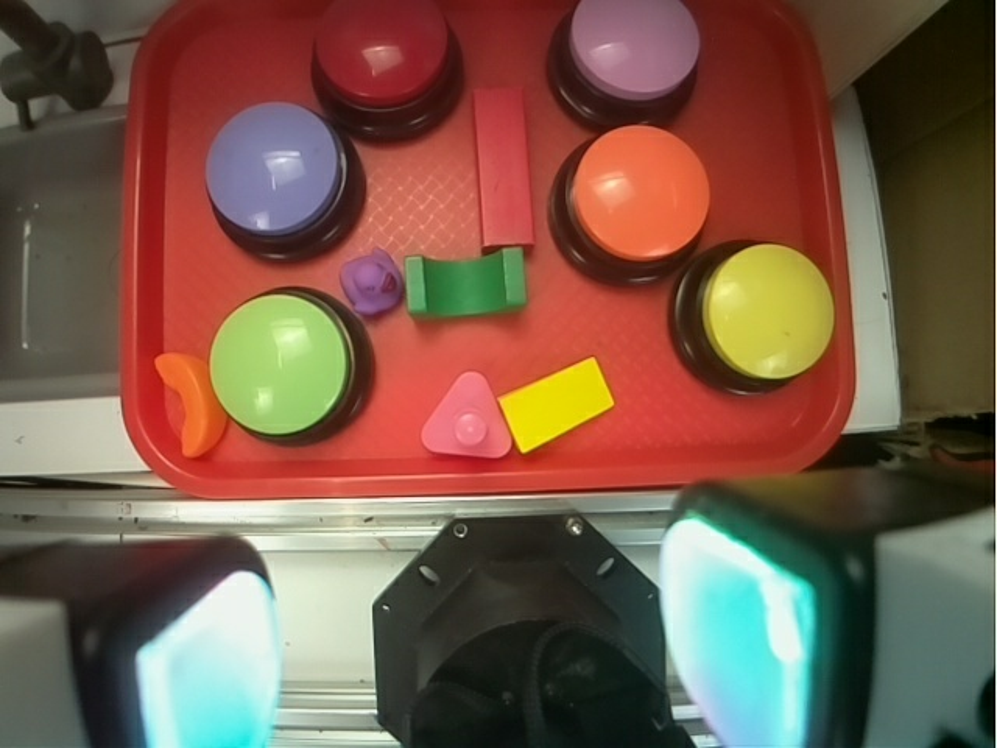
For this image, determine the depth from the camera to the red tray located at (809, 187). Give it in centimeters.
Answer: 29.8 cm
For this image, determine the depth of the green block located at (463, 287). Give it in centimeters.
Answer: 28.1 cm
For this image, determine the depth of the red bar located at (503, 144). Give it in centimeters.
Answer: 28.2 cm
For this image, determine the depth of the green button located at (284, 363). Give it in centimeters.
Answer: 25.5 cm
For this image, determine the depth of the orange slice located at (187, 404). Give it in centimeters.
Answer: 27.1 cm
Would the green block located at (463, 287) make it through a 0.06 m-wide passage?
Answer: Yep
